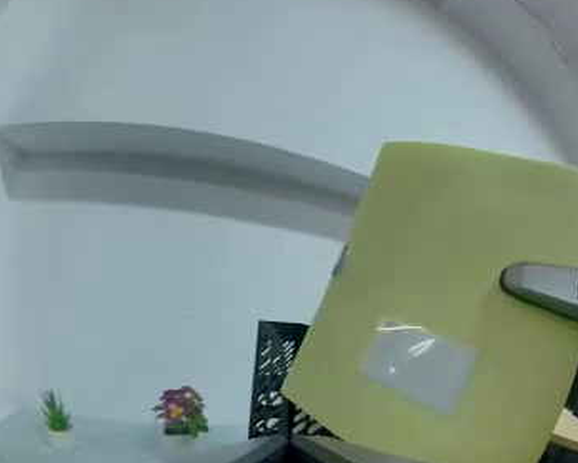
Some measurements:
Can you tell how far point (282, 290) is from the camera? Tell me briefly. It's about 73.1 cm away.
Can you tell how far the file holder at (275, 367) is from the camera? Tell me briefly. It's about 32.3 cm away.
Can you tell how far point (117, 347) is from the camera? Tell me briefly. It's about 52.6 cm away.
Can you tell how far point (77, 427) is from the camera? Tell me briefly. It's about 36.3 cm away.
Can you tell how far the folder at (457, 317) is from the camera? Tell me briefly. It's about 16.8 cm away.
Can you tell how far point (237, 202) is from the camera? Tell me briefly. It's about 76.4 cm away.
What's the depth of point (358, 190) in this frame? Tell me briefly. Close to 83.0 cm.
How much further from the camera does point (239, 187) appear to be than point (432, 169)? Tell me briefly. Something like 53.9 cm.
